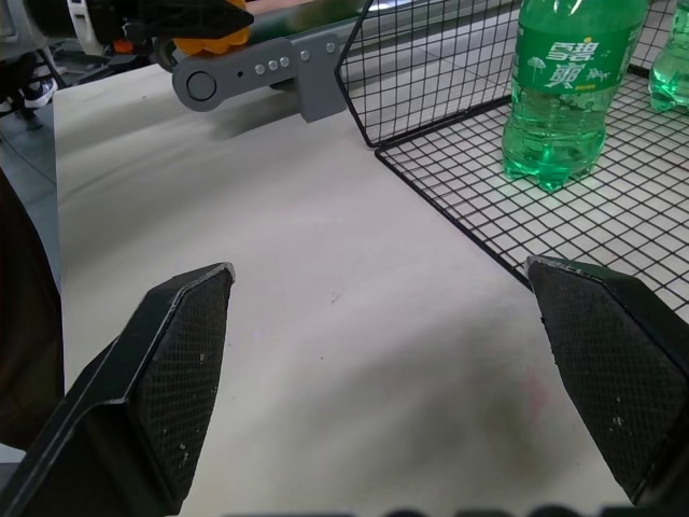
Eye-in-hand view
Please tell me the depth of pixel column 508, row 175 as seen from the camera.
about 0.291 meters
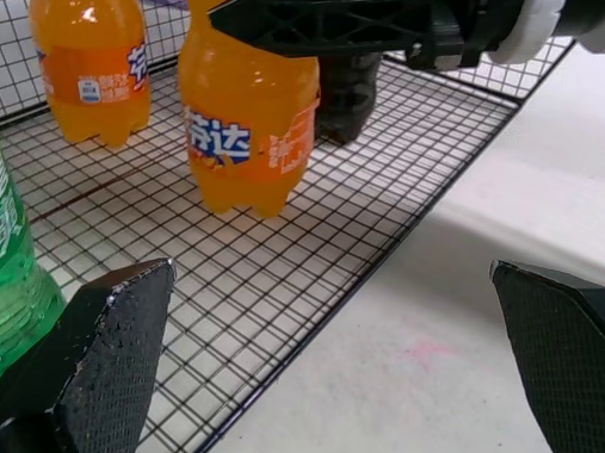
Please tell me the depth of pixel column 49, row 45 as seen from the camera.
about 0.250 meters
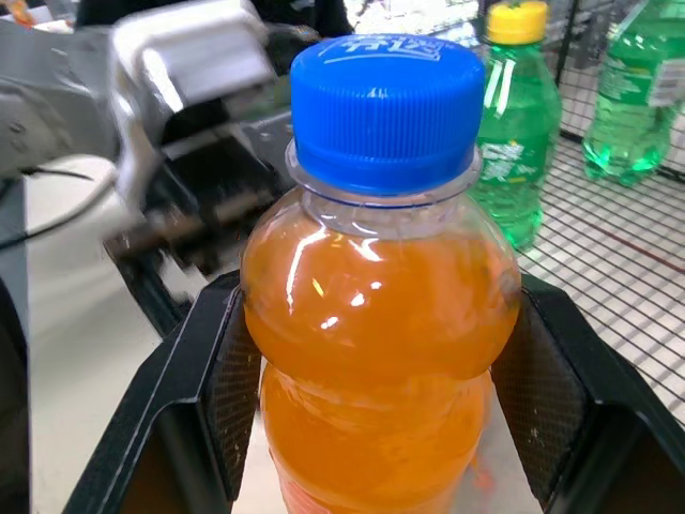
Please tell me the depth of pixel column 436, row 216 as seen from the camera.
about 0.065 meters
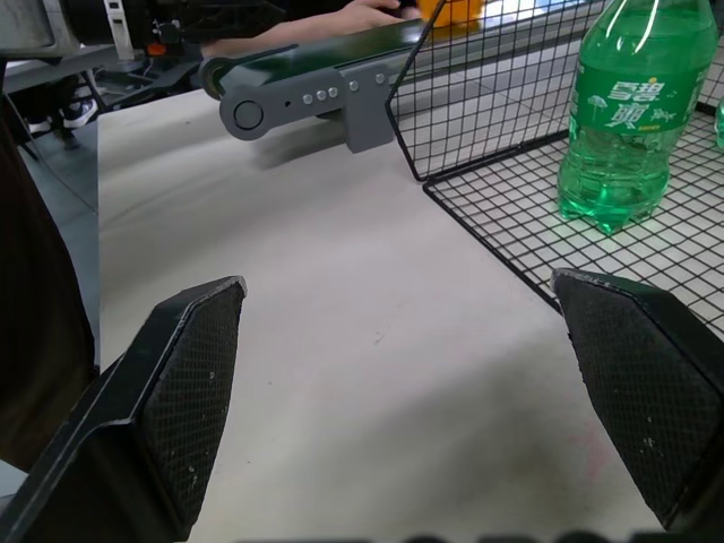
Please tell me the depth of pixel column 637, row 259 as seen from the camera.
about 0.257 meters
